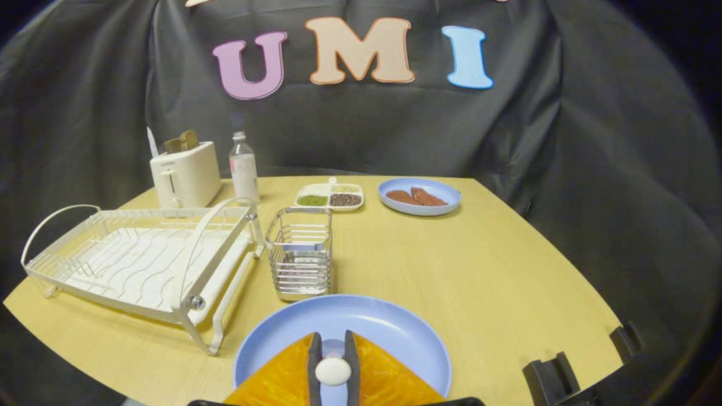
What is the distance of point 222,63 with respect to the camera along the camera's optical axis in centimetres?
81.5

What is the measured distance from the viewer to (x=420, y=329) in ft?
0.878

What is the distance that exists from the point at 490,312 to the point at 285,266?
289mm

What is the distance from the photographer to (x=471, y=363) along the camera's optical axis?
238 millimetres

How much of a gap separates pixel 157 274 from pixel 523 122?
3.964ft

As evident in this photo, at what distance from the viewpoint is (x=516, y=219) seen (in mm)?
568

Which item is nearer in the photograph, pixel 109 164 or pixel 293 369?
pixel 293 369

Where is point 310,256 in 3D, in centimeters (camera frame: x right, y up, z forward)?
(-6.4, -7.8, 33.5)

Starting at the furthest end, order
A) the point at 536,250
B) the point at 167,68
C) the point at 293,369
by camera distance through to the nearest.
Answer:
the point at 167,68, the point at 536,250, the point at 293,369

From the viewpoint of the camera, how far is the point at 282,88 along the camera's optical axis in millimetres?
869

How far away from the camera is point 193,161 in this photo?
0.563 meters

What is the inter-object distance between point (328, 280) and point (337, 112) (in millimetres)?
743

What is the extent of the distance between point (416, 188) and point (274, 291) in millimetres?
478

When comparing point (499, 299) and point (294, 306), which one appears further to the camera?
point (499, 299)

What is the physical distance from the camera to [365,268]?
0.419 metres

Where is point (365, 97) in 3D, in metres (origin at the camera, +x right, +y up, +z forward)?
(0.025, 0.422, 0.881)

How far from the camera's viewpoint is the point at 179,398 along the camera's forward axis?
0.545ft

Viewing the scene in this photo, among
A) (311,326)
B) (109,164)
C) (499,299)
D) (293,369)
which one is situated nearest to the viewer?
(293,369)

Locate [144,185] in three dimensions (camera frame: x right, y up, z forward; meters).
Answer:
(-0.935, 0.122, 0.905)

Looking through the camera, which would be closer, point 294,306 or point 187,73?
point 294,306

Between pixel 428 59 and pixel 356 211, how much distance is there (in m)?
0.700

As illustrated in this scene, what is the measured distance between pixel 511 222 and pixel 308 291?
480 mm

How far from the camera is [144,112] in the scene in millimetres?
835
